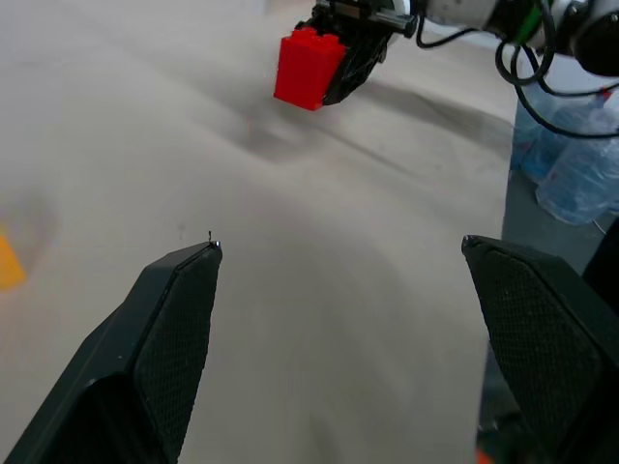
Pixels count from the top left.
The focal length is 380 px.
the red cube seen at (309, 69) camera depth = 9 in.
